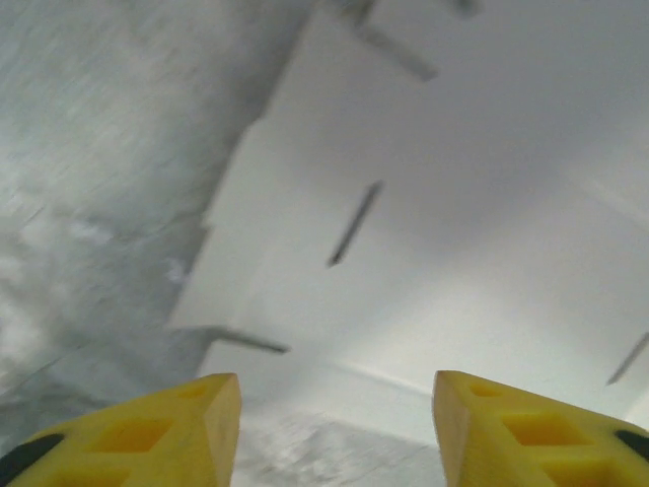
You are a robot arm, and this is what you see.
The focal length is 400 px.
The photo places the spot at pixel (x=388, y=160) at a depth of 16.5 centimeters.
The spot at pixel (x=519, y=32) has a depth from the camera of 15.5 centimeters.
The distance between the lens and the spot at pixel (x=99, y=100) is 13.8 centimeters.
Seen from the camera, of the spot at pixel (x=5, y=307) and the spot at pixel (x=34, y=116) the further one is the spot at pixel (x=5, y=307).
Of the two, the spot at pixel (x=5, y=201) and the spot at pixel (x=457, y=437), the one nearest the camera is the spot at pixel (x=457, y=437).
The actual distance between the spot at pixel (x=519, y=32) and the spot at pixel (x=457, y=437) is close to 15.2 centimeters.
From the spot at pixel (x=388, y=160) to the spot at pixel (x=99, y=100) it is 10.9 centimeters.
